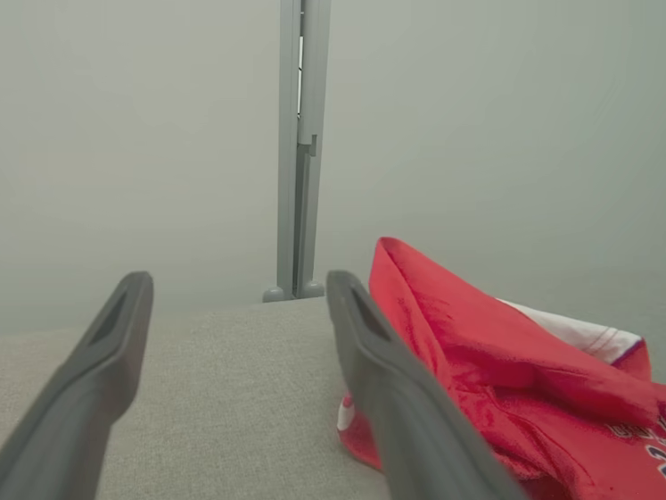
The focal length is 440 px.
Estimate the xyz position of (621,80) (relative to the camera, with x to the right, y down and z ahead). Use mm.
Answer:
(490, -291, 833)

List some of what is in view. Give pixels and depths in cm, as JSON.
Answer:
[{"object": "garment", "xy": [523, 393], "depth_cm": 27.6}]

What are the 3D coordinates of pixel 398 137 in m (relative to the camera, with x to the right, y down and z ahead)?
(0.101, -0.178, 0.728)

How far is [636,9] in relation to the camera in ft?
2.585

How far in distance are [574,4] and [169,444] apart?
84.4 cm

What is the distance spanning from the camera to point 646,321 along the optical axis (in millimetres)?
472

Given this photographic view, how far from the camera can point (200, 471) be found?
9.96 inches

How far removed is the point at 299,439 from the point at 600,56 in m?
0.819

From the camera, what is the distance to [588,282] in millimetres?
563

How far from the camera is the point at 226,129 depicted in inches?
24.27

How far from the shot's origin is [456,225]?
834 millimetres

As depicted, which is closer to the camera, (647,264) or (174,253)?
(174,253)

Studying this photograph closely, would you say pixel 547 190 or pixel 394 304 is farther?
pixel 547 190

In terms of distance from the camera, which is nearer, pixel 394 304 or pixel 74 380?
pixel 74 380

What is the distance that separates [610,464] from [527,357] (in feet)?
0.190

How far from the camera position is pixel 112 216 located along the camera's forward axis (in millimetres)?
601

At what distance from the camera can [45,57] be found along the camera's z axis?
1.607ft

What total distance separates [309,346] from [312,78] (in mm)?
419
